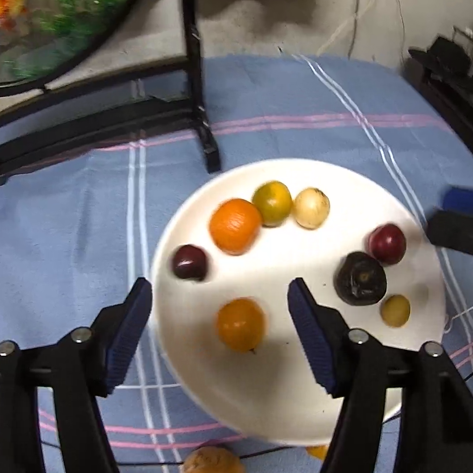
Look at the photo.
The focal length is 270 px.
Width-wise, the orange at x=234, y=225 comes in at 4 cm.
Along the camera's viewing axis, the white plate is 17 cm out.
